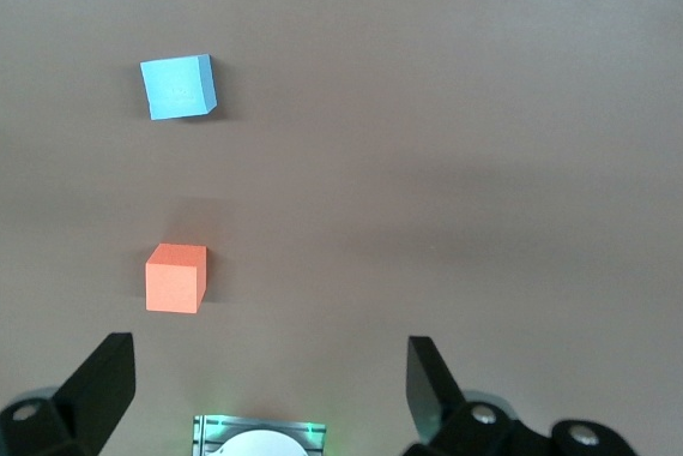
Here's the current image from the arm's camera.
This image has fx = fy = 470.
Input: By how much, and which way, is the blue block seen at <179, 84> off to the side of the gripper? Give it in meters.
Output: Best guess: 0.117 meters left.
Input: By how much, and which way, is the orange block seen at <176, 268> off to the side of the gripper? Give it in meters.
Output: Best guess: 0.137 meters left.
Input: I need the approach-axis distance from the fingertips to the blue block seen at <179, 84>. Give it in meters.
Output: Looks like 0.331 meters.
